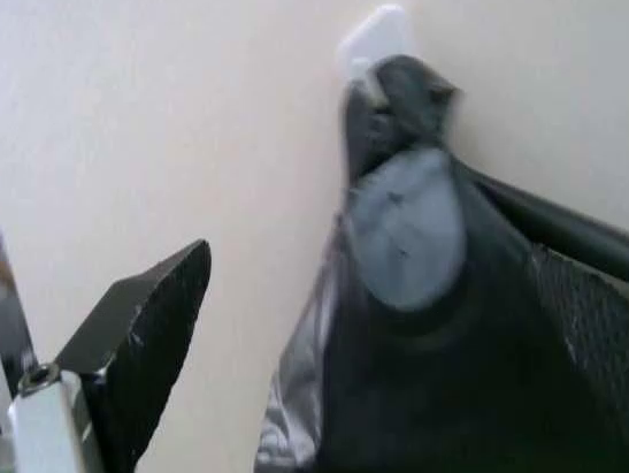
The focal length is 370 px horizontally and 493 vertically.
[INFO] estimated 3D distance, the hook near (375, 39) to pixel (281, 218): 131 mm
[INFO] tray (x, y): not in the image
[INFO] distance from camera to the bag near (446, 346): 191 mm
